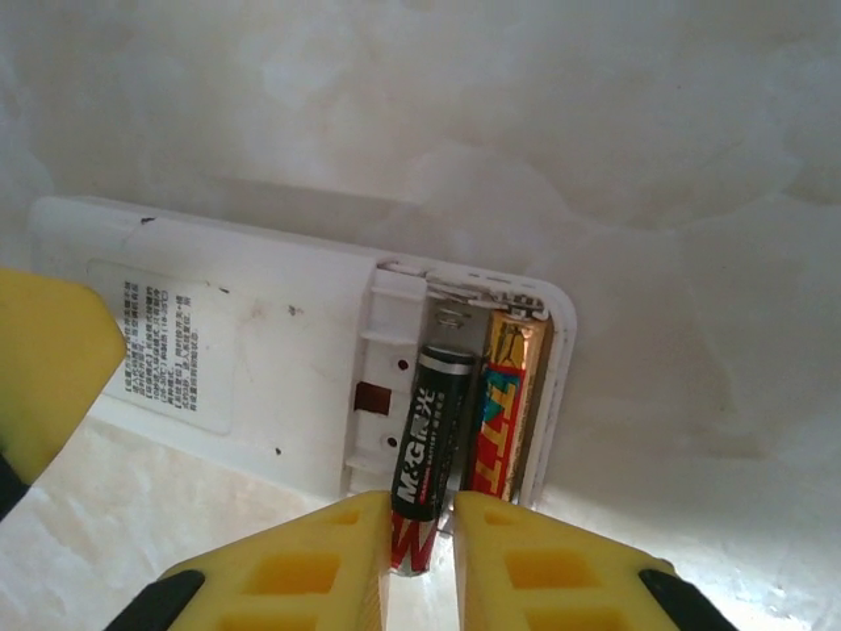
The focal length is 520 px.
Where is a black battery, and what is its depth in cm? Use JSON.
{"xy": [434, 427], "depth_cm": 9.1}
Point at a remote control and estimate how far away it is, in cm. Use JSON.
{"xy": [263, 329], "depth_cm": 10.0}
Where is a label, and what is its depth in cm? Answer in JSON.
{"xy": [164, 349], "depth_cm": 10.9}
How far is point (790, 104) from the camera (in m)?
0.080
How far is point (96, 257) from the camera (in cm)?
11.3
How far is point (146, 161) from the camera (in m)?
0.128
